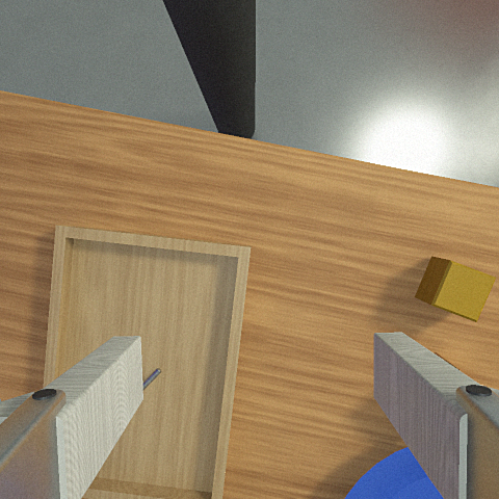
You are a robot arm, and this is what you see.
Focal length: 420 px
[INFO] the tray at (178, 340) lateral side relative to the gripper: left
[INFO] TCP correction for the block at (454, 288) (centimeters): 13 right and 0 up
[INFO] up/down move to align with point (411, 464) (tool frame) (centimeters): 12 down
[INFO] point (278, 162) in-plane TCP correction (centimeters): 2 right and 9 up
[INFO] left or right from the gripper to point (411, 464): right
